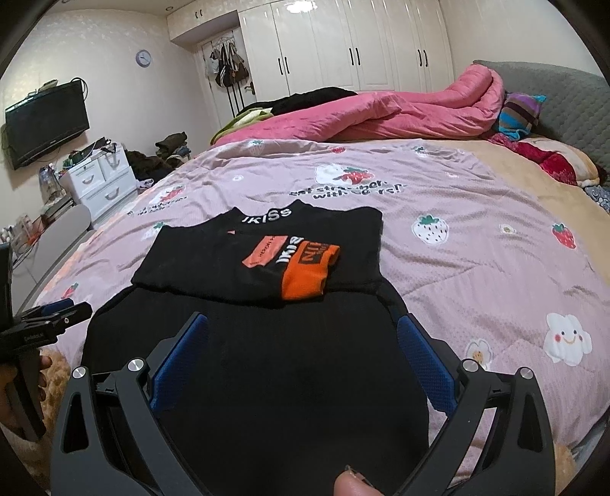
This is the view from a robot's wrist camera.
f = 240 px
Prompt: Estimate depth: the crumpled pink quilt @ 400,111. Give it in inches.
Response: Maybe 34.6 inches.

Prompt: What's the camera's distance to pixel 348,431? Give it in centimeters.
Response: Estimated at 12.8 centimeters.

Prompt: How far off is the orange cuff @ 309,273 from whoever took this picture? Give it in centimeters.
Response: Estimated at 26.4 centimeters.

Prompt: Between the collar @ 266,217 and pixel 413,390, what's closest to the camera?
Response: Pixel 413,390 is closest.

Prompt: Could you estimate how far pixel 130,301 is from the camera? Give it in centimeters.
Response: Maybe 26.9 centimeters.

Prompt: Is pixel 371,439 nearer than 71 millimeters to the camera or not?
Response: no

